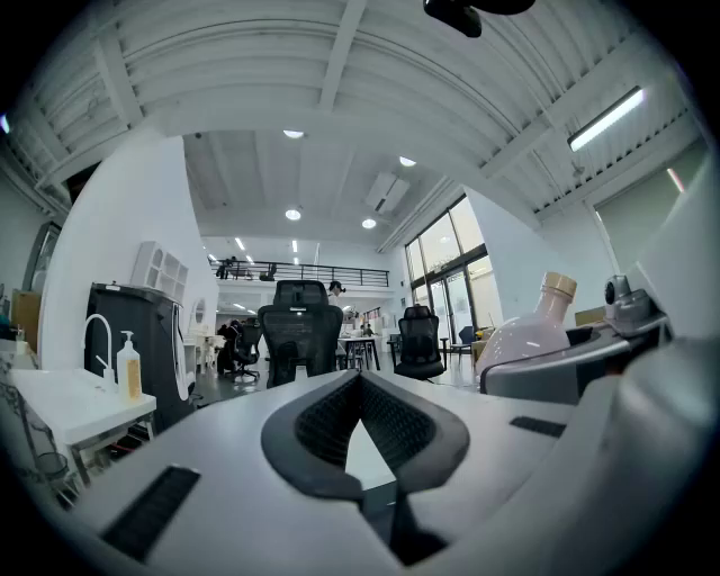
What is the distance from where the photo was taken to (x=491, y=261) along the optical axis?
10.810ft

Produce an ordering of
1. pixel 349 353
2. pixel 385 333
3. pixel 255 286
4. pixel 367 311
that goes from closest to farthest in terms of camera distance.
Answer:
pixel 349 353, pixel 255 286, pixel 385 333, pixel 367 311

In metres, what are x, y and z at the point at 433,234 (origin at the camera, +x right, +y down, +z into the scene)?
(2.644, -1.930, 5.599)

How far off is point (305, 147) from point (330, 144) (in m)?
0.70

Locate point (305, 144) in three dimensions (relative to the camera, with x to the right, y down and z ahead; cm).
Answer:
(-146.0, -394.3, 370.4)

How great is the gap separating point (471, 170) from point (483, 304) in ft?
11.30

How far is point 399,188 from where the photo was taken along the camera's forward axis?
4879 millimetres

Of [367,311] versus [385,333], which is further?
[367,311]

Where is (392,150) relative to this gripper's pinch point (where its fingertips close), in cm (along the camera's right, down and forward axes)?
(31.2, -140.3, 125.8)

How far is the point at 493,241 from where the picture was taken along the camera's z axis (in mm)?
3219

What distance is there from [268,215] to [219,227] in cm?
191.7

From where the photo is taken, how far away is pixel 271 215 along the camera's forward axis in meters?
5.68

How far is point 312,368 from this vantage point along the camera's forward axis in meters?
1.03

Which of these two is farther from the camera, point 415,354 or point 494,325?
point 494,325

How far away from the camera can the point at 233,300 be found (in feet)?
16.64

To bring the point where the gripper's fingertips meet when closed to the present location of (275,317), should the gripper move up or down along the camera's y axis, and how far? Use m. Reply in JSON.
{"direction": "down", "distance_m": 0.121}

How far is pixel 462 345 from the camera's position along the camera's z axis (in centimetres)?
331.7

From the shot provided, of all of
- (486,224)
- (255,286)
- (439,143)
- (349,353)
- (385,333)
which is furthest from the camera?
(385,333)

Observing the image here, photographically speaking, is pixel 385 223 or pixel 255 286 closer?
pixel 255 286

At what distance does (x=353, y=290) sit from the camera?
687.9 cm

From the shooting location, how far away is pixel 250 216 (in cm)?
542.8

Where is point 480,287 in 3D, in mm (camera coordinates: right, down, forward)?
(3227, -38, 3949)

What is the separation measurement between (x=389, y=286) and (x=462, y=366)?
15.228ft

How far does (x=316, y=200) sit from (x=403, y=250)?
3.95 m

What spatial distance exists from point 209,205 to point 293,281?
7187 millimetres

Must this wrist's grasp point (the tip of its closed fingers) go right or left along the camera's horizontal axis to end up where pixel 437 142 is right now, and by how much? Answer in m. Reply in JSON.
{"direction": "right", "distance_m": 0.830}

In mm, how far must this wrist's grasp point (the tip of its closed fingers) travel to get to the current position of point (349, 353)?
2703
